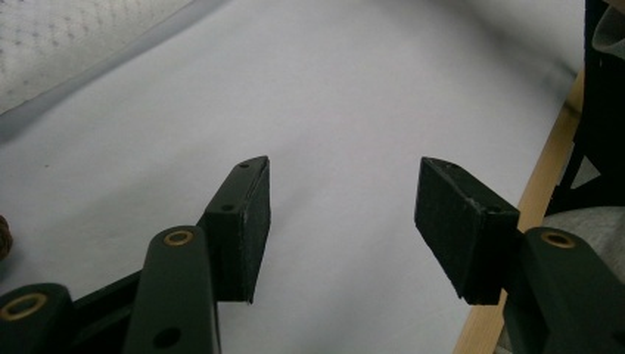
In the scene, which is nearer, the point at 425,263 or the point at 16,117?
the point at 16,117

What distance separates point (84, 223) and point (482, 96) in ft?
0.853

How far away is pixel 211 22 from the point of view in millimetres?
174

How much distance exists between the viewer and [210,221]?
70 mm

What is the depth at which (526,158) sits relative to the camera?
0.765 ft

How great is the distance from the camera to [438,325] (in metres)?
0.158

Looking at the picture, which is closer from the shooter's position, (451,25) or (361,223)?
(361,223)

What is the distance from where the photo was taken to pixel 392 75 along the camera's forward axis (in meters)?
0.212

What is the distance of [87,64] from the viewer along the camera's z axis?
141 mm

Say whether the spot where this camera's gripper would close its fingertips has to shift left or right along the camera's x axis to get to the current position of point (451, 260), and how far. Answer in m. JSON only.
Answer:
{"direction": "right", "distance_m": 0.026}

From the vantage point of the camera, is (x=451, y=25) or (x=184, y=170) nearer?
(x=184, y=170)

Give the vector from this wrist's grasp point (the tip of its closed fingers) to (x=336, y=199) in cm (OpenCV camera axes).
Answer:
(0.2, 0.5, 5.0)

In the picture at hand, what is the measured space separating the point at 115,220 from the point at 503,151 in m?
0.240

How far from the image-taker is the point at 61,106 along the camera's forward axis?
0.131 metres

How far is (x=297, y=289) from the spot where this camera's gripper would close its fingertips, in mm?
53

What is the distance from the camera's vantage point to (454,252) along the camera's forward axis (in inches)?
3.21

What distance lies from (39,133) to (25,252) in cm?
4.6

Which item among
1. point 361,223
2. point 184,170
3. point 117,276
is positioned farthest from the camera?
point 361,223

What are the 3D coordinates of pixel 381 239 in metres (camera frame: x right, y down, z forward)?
(0.036, 0.032, 0.163)

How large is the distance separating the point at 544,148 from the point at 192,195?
10.29 inches

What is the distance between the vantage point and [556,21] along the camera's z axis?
0.334 metres

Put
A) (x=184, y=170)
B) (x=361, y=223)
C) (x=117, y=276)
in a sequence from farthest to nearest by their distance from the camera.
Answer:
1. (x=361, y=223)
2. (x=184, y=170)
3. (x=117, y=276)

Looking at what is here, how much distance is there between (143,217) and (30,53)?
0.281ft

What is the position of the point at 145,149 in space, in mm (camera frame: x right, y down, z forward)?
(-71, -11, 137)

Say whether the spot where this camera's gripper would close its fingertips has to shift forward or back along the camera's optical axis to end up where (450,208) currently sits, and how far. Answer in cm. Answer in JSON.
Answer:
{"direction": "back", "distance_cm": 2.8}

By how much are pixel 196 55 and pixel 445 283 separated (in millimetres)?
176

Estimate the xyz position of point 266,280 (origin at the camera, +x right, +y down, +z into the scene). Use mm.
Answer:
(-19, 44, 135)
